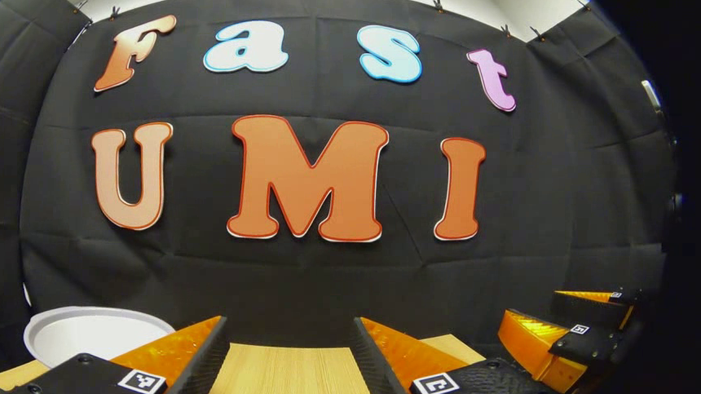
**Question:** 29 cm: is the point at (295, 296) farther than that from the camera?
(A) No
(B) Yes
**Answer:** B

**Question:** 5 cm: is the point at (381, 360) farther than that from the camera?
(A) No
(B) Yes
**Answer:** B

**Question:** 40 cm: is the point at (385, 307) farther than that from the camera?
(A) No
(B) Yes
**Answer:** B

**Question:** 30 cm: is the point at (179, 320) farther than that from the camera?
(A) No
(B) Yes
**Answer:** B

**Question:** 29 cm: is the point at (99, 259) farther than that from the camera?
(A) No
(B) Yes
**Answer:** B

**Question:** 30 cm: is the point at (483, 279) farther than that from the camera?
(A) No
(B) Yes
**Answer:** B

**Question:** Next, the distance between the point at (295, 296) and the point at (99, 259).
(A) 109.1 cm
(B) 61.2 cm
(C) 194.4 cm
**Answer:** B

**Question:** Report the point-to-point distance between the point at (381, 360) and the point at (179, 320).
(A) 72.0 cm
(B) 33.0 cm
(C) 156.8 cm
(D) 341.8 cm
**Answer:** A

